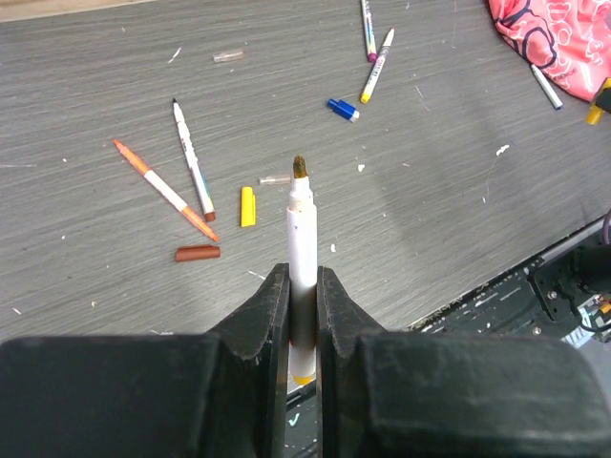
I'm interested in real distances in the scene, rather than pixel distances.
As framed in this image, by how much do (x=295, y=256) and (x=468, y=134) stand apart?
0.483 metres

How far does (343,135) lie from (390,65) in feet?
0.448

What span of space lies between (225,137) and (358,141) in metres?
0.160

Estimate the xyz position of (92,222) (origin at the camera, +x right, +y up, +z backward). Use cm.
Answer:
(-19.6, 0.7, -33.9)

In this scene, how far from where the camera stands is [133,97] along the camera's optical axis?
1.232ft

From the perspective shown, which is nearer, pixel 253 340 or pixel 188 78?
pixel 253 340

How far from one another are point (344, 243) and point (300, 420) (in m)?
0.186

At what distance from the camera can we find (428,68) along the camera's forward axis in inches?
20.41

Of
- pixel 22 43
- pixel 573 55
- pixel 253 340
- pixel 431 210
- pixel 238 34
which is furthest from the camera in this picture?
pixel 573 55

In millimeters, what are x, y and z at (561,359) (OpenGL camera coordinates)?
(23, -12, -34)

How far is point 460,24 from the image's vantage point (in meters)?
0.560

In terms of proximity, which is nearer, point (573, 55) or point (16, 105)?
point (16, 105)

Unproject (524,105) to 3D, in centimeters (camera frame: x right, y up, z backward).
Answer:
(33.7, 19.2, -57.0)

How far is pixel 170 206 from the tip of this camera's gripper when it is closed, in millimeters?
256

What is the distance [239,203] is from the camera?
15.31 inches

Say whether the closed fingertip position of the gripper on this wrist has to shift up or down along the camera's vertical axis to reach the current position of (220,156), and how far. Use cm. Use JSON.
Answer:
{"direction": "up", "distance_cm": 9.5}

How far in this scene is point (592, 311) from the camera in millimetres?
525

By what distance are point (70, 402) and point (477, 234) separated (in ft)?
1.694

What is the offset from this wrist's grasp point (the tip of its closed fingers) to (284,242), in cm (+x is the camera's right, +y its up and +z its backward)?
(-2.1, 0.4, -24.7)

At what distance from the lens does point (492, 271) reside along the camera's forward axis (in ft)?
1.577

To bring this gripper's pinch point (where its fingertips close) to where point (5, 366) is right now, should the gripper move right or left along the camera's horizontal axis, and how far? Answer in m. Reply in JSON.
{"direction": "left", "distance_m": 0.025}

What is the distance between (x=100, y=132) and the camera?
358 millimetres

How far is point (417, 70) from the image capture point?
0.511 meters

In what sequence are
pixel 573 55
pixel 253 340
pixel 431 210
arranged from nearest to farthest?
pixel 253 340, pixel 431 210, pixel 573 55

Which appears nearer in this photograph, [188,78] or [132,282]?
[132,282]

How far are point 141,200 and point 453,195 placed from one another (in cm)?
37.4

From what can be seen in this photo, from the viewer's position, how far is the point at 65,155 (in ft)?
1.128
